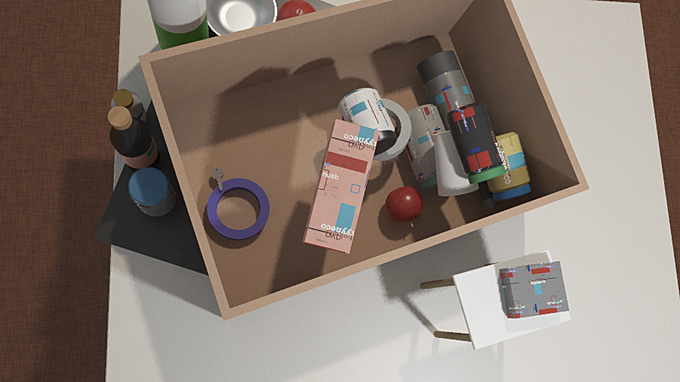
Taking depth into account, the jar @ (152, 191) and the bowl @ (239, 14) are 40cm apart.
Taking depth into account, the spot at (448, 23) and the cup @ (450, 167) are 32cm apart.
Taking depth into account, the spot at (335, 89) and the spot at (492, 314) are 51cm apart.
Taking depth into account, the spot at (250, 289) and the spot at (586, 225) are 67cm apart.
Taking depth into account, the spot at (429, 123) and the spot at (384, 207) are 18cm apart.
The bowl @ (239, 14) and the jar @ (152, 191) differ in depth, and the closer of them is the jar.
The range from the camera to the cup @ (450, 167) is 101cm.
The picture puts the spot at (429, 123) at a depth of 108cm.
